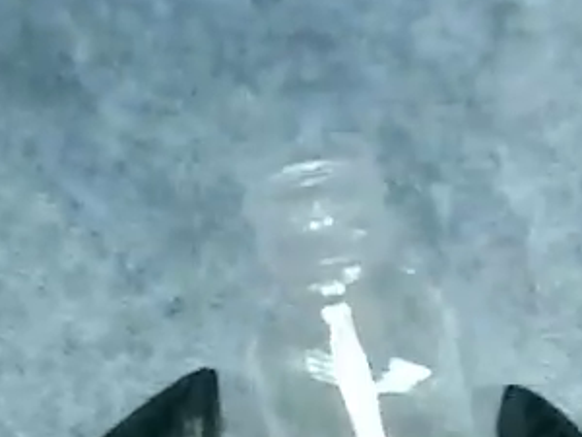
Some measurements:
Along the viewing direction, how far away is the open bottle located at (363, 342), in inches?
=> approx. 5.2 in
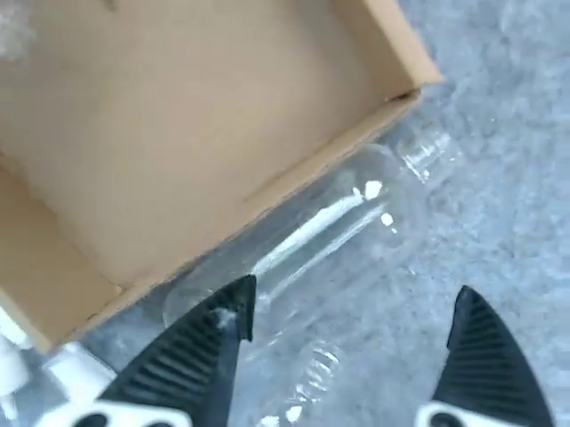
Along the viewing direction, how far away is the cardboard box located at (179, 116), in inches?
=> approx. 6.0 in
